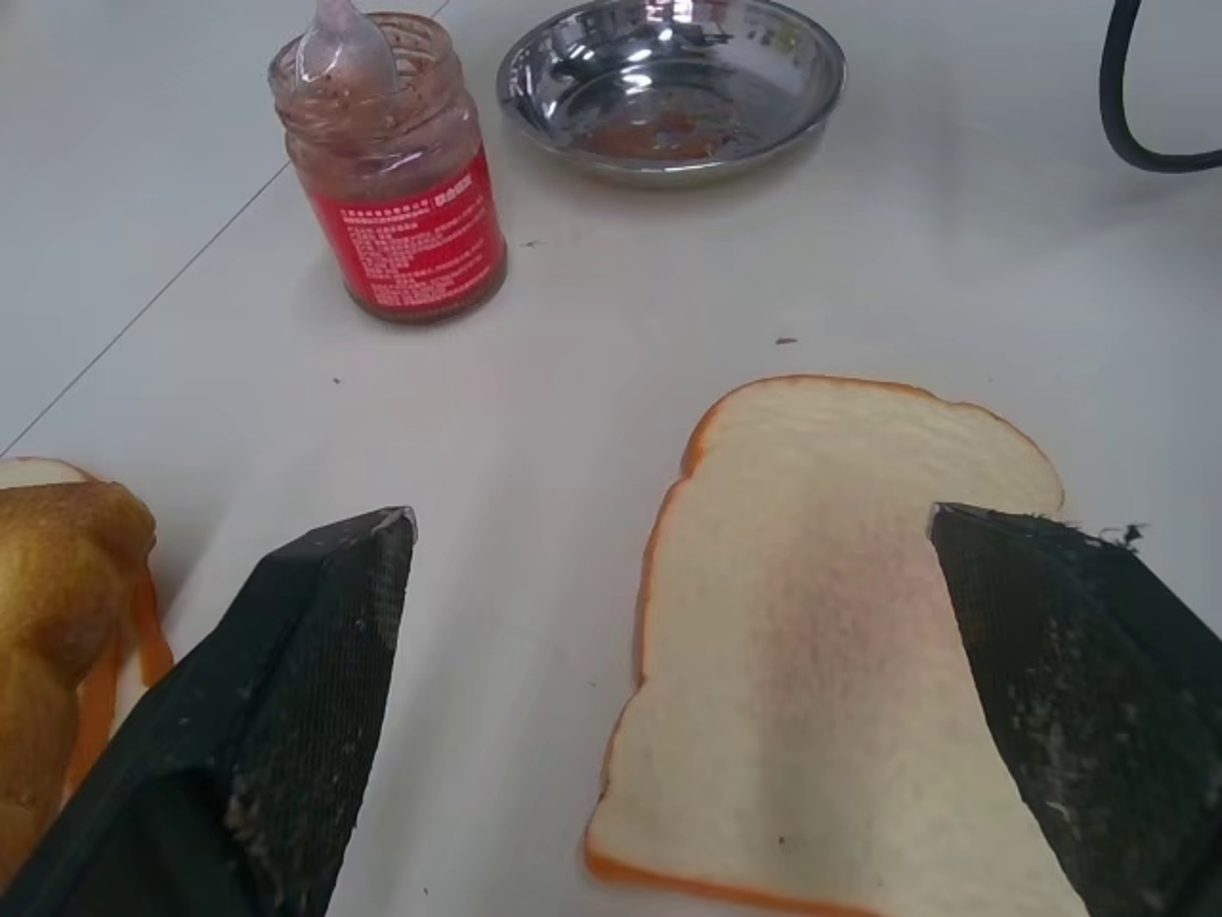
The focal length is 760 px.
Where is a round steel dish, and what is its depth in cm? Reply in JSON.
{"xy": [642, 90], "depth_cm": 33.0}
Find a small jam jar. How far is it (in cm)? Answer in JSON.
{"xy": [392, 167], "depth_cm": 20.4}
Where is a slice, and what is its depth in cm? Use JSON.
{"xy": [804, 763], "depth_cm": 15.4}
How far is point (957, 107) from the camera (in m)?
0.309
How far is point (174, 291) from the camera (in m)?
0.273
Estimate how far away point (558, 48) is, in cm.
32.0
